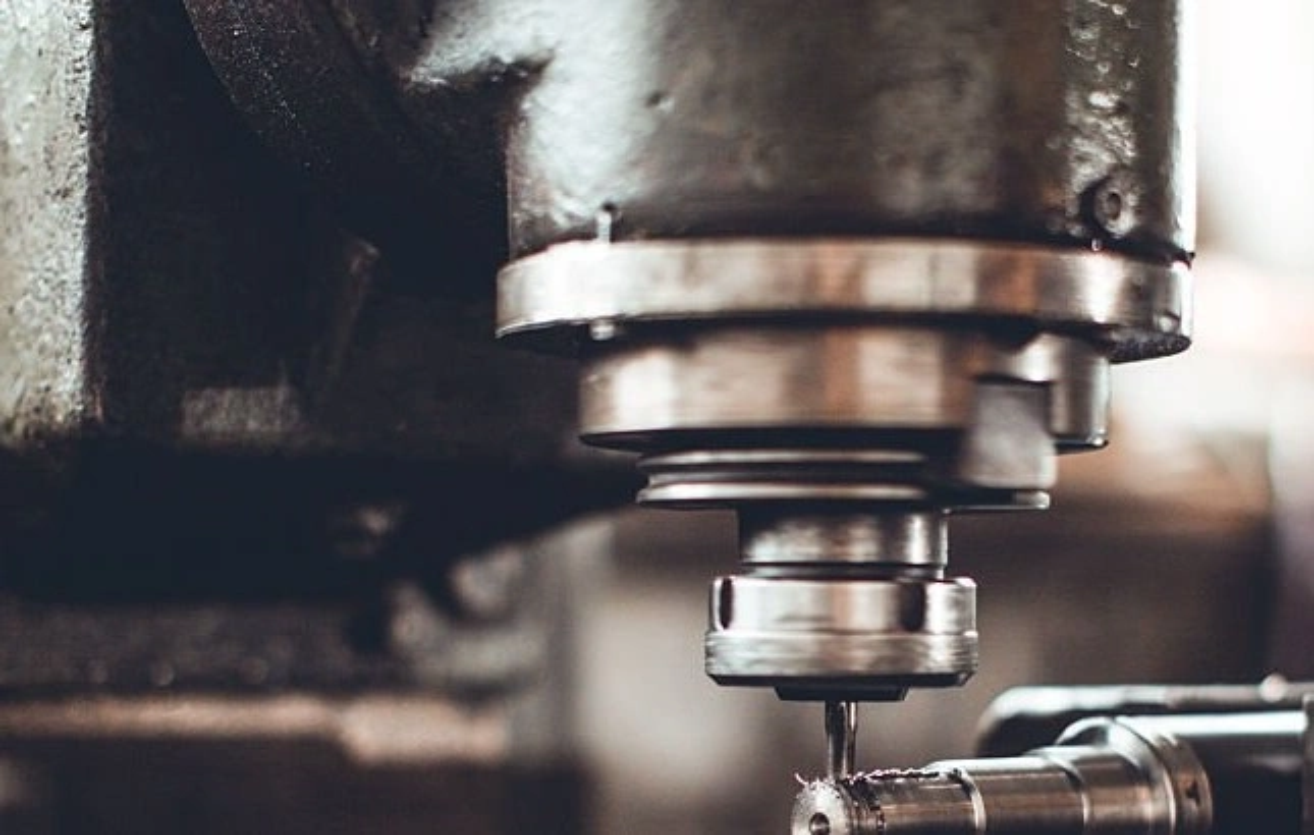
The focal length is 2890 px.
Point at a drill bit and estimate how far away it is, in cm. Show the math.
Pixel: (840, 738)
Edge pixels: (836, 778), (842, 701)
Size in the image = √((842 - 836)² + (778 - 701)²) = 77 px
Real size ≈ 1.8 cm
Distance = focal length × real size / size in the image = 2890 × 1.8 / 77 = 67.6 cm
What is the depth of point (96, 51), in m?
0.754
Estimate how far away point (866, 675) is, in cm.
62.7
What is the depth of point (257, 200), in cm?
78.8
